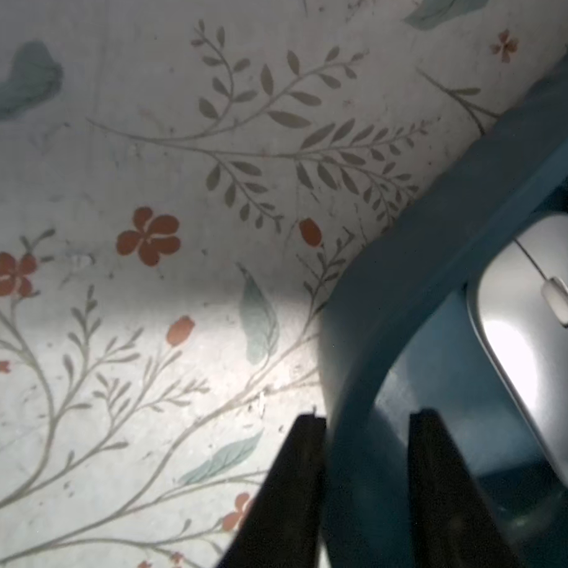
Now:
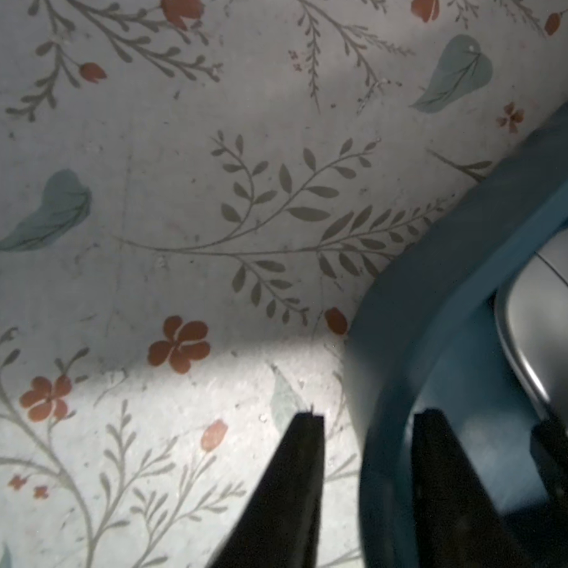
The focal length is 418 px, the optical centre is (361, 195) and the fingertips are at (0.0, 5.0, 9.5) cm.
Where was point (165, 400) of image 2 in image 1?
[132, 291]
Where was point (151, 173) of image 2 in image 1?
[126, 56]
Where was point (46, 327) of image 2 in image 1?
[11, 203]
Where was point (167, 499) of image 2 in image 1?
[130, 387]
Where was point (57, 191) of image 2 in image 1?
[27, 62]
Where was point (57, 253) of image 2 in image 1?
[25, 127]
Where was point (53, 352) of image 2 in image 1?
[18, 229]
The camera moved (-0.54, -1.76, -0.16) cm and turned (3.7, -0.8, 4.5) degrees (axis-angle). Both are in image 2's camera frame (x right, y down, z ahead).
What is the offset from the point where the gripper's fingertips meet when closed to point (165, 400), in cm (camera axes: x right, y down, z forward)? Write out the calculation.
In image 1: (132, 291)
Lens distortion: small, but non-square pixels can throw off triangulation
Depth by eye ~ 12.4 cm
Right of the camera ~ -5.8 cm
Down from the camera ~ 5.7 cm
From the fingertips = (right, down, depth) - fingertips = (-5.8, 5.7, 12.4) - (0.0, 5.0, 9.5) = (-5.8, 0.7, 2.9) cm
Between the fingers? no
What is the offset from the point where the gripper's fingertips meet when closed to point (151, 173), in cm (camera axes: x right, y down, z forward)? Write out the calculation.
In image 1: (126, 56)
Lens distortion: small, but non-square pixels can throw off triangulation
Depth by eye ~ 12.0 cm
Right of the camera = (x - centre x) * depth / focal length = (151 - 361) * 12.0 / 418 = -6.0 cm
Down from the camera = (y - centre y) * depth / focal length = (173 - 195) * 12.0 / 418 = -0.6 cm
From the fingertips = (right, down, depth) - fingertips = (-6.0, -0.6, 12.0) - (0.0, 5.0, 9.5) = (-6.0, -5.6, 2.5) cm
Between the fingers? no
